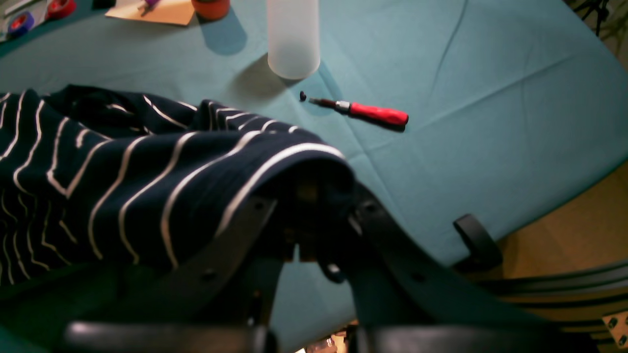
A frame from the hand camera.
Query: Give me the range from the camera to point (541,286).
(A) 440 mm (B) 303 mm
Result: B
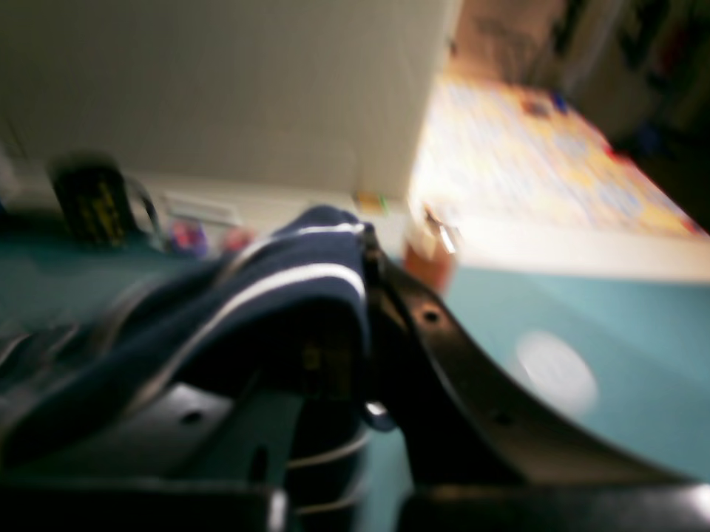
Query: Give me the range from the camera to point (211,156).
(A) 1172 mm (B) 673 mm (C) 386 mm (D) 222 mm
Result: B
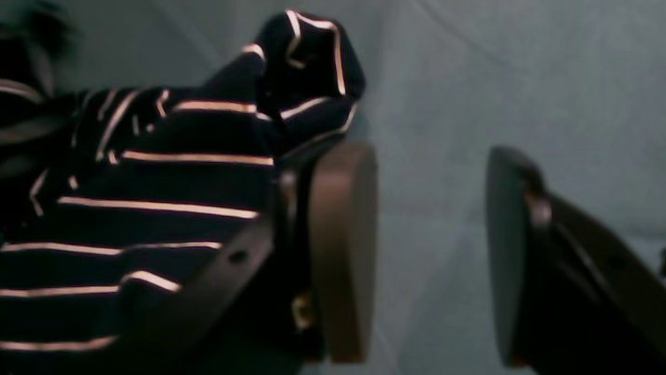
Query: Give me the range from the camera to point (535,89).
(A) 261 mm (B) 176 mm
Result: A
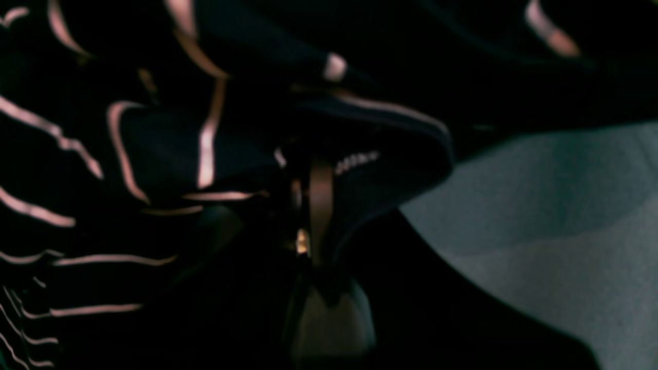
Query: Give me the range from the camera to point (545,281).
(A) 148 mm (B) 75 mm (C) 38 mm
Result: B
